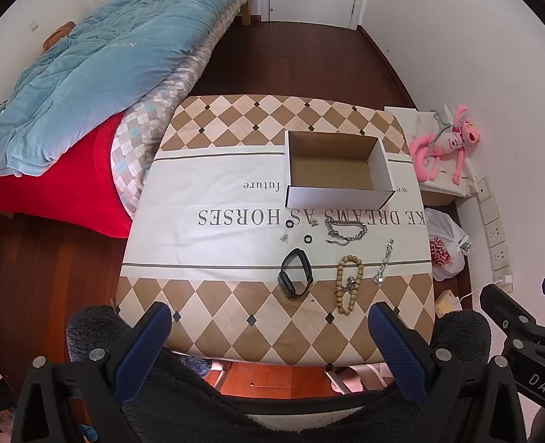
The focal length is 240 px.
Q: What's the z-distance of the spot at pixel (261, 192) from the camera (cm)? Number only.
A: 43.2
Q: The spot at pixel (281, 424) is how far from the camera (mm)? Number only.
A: 285
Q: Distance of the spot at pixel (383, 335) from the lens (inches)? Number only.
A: 3.5
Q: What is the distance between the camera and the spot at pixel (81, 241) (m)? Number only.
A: 0.842
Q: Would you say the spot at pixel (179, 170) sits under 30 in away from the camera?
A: Yep.
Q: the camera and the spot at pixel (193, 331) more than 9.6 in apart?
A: Yep.
